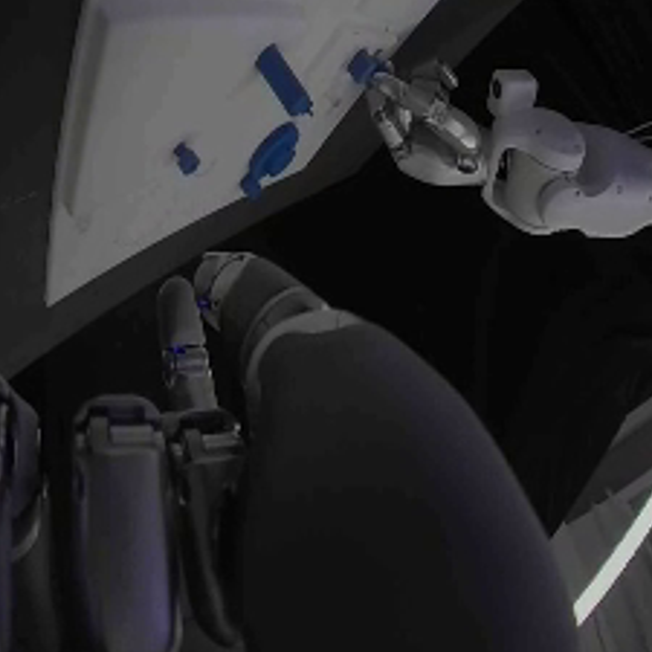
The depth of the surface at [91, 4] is 12.5 cm.
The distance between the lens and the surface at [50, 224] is 20.6 cm.
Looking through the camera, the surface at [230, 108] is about 24.3 cm away.
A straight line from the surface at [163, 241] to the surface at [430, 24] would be 37.3 cm long.
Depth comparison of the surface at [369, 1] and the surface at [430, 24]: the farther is the surface at [430, 24].
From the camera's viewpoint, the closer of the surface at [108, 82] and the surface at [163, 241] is the surface at [108, 82].
